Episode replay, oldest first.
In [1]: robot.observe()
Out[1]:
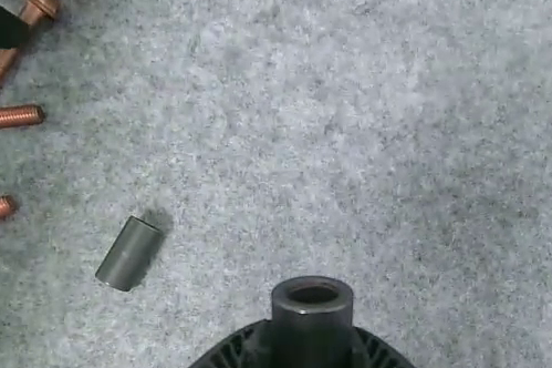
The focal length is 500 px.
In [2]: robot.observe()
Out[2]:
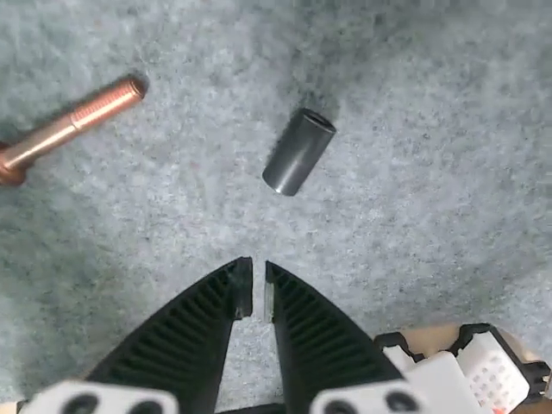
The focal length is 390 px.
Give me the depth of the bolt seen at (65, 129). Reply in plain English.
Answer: Approximately 15.6 centimeters.
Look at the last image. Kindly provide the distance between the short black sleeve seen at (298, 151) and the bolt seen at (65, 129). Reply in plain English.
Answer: It comes to 9.4 centimeters.
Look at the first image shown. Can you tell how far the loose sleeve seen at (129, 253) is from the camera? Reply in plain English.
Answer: The camera is 24.1 centimeters from the loose sleeve seen at (129, 253).
